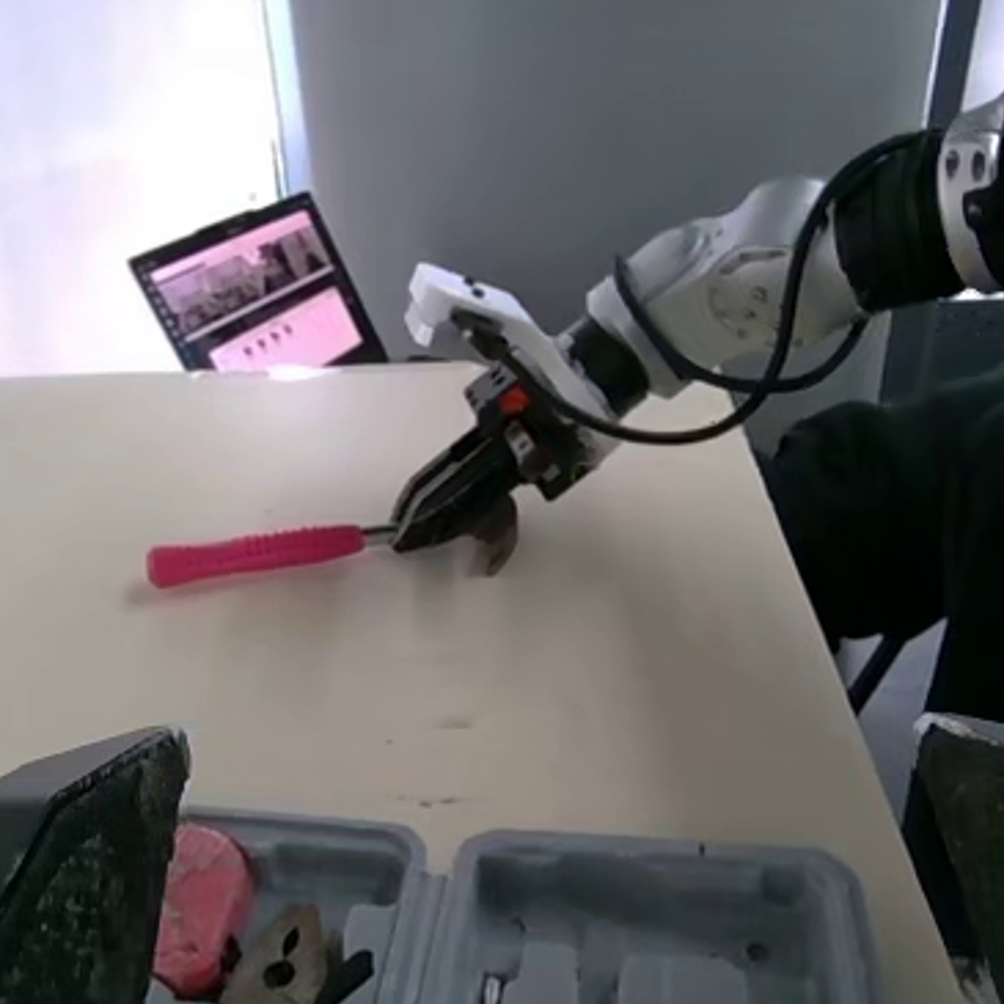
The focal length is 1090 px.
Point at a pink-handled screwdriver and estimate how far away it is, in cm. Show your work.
Position in the image: (180, 562)
Opposite edges: (146, 569), (392, 538)
Span in the image = √((392 - 146)² + (569 - 538)²) = 248 px
Actual span ≈ 11.4 cm
Distance = focal length × actual span / span in the image = 1090 × 11.4 / 248 = 50.1 cm
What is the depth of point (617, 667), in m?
0.425
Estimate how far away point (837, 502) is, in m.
0.880
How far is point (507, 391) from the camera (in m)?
0.469
